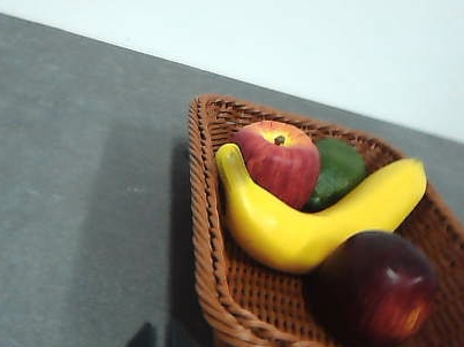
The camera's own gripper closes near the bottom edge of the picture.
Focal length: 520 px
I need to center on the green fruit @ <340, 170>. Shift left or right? right
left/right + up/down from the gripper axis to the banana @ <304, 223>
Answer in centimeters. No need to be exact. right 9, down 5
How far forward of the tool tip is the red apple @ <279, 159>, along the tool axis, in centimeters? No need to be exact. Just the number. 23
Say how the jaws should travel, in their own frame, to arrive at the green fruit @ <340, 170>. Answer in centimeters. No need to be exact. right 13, down 4, forward 28
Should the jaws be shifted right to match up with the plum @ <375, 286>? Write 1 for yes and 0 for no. 1
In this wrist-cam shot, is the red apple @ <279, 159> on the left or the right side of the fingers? right
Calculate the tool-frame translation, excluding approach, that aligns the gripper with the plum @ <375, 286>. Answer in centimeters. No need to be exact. right 11, down 6
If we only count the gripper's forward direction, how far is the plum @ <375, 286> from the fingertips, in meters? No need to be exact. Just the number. 0.14
